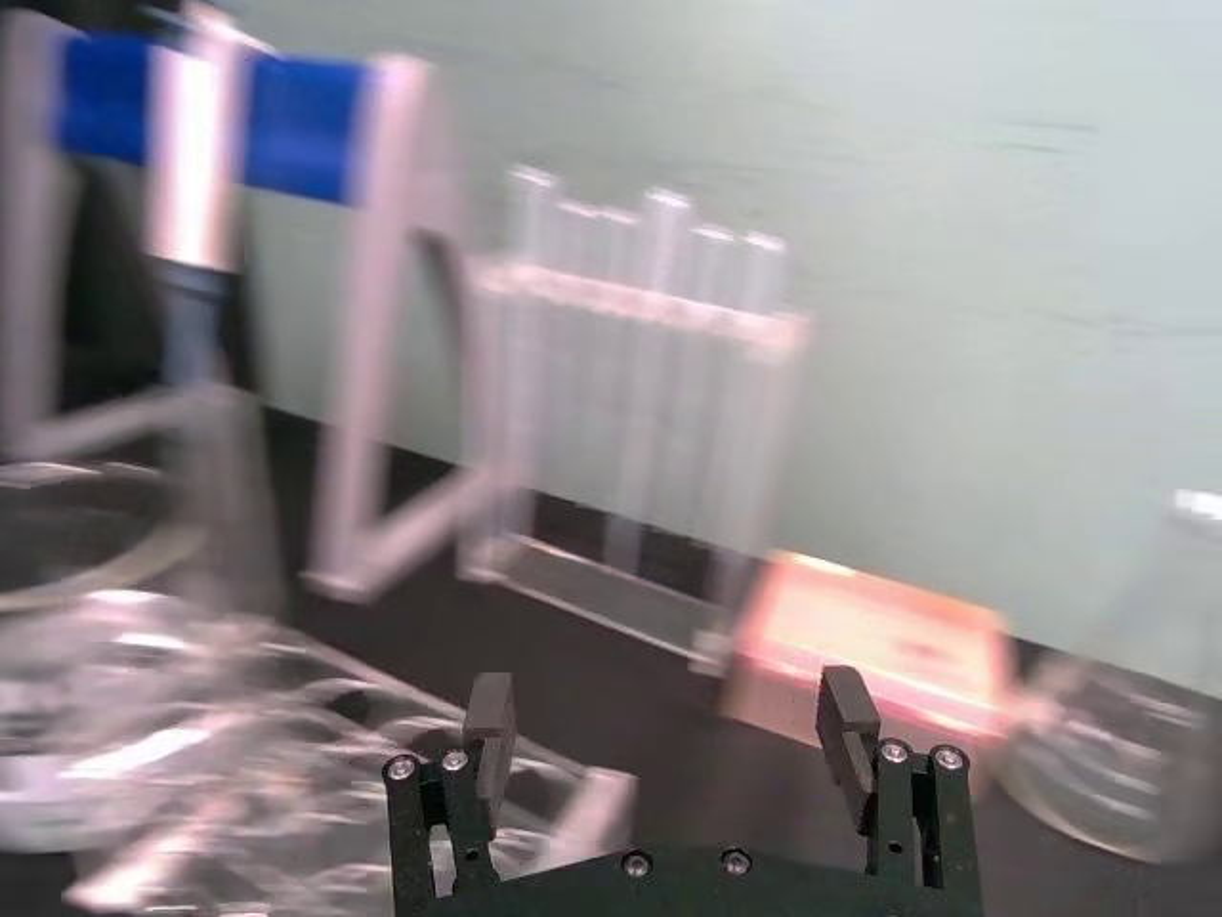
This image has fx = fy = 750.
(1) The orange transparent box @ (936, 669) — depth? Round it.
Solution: 35 centimetres
